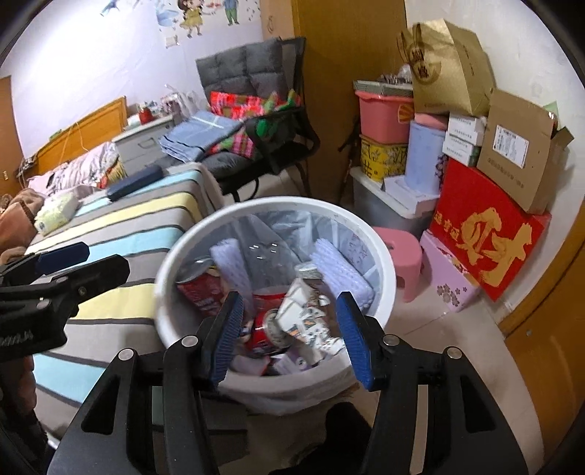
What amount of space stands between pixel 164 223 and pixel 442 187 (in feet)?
2.614

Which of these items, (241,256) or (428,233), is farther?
(428,233)

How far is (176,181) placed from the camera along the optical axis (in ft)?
1.334

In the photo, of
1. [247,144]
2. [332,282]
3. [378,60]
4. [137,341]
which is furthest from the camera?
[378,60]

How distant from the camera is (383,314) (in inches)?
6.30

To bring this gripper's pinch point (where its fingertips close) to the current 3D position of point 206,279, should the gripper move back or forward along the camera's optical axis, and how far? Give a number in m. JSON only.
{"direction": "forward", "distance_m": 0.086}

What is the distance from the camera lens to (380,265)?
0.203 meters

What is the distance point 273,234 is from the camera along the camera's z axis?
321 millimetres

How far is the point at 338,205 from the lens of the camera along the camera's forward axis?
3.805 ft

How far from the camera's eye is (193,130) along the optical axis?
0.753 m

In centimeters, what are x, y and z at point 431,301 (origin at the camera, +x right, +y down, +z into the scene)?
(54.1, 22.2, 69.4)

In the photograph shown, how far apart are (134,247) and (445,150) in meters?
0.835

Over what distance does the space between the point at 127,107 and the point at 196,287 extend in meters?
1.699

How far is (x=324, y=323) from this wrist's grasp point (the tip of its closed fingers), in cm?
8.3

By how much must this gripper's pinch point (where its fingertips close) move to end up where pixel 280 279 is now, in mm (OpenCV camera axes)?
(-10, 14, 174)

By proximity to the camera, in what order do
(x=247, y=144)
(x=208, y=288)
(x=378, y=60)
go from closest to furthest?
(x=208, y=288) → (x=247, y=144) → (x=378, y=60)

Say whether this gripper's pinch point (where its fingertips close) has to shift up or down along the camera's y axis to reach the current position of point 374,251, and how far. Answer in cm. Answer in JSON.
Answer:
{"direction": "up", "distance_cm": 2.6}

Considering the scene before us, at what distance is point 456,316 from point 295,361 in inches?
29.37

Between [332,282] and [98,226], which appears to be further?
[98,226]

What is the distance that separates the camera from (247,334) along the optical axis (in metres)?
0.236

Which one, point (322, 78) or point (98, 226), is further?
point (322, 78)

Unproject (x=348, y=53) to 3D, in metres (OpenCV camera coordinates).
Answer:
(0.252, -0.769, 0.652)

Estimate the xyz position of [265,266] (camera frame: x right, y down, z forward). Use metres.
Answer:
(-0.029, 0.033, 0.300)

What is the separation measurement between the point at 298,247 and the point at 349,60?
0.863 meters

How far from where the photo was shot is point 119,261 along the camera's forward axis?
10.6 cm

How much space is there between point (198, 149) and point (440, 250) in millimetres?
875

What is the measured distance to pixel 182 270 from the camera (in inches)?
9.19
